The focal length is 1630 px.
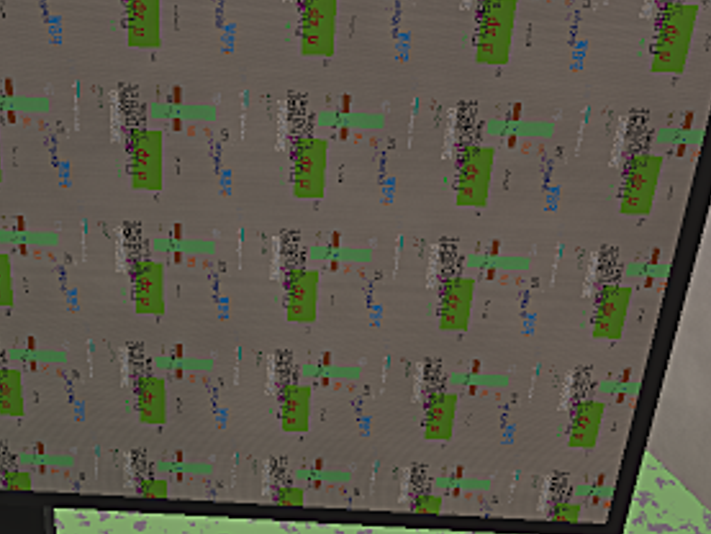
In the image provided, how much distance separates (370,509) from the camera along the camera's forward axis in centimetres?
73.6

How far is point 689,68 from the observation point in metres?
0.596

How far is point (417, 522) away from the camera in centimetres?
74.2

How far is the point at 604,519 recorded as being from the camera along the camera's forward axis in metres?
0.739

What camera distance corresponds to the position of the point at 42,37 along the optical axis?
0.587m

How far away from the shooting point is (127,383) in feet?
2.264

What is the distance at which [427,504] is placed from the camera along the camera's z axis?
734mm

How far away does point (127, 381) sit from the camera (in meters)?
0.689
